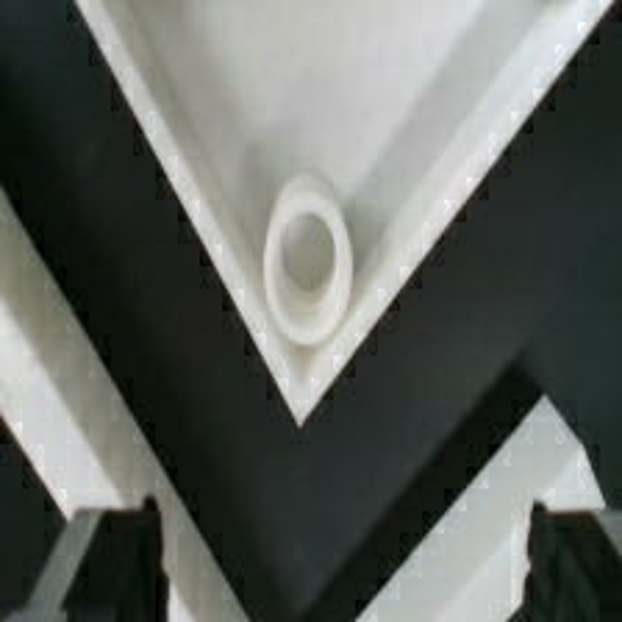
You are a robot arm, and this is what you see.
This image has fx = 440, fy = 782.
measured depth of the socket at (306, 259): 18.6cm
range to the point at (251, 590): 21.3cm
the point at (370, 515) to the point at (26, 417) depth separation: 4.0cm
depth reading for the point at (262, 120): 17.5cm
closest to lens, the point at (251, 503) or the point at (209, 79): the point at (209, 79)
